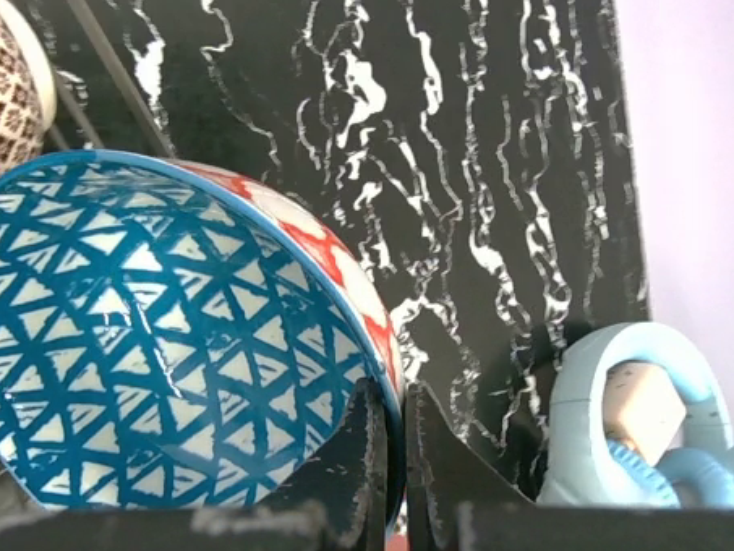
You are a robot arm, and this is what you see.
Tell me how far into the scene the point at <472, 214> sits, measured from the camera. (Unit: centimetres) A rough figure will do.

Estimated at 43 cm.

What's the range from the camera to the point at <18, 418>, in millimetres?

That's 169 mm.

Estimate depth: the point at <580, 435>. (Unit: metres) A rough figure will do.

Roughly 0.40 m.

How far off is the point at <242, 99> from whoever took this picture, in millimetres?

Roughly 353 mm from the viewpoint.

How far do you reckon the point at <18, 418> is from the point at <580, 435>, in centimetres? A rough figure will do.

About 34 cm, straight-line.

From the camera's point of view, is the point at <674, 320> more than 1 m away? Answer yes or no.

no

